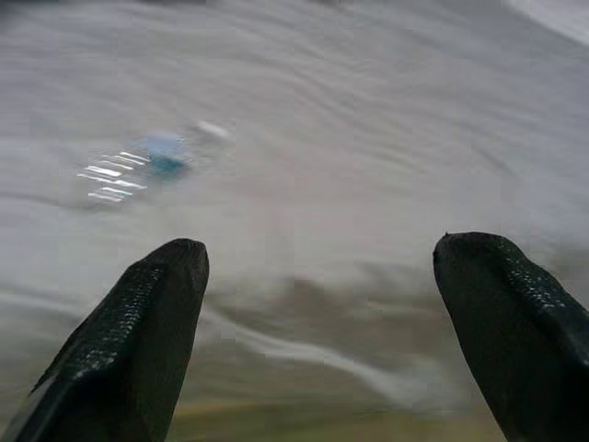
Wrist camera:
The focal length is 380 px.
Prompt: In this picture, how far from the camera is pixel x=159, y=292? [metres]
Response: Approximately 0.069 metres.

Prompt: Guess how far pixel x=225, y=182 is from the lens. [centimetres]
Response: I'd estimate 46.8 centimetres.

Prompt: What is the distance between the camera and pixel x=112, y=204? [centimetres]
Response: Looks like 42.8 centimetres.

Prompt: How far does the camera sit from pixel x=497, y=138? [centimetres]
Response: I'd say 53.6 centimetres.

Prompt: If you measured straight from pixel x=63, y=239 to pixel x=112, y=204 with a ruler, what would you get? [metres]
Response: I'd say 0.063 metres.

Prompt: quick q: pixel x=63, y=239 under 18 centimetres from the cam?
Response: nope

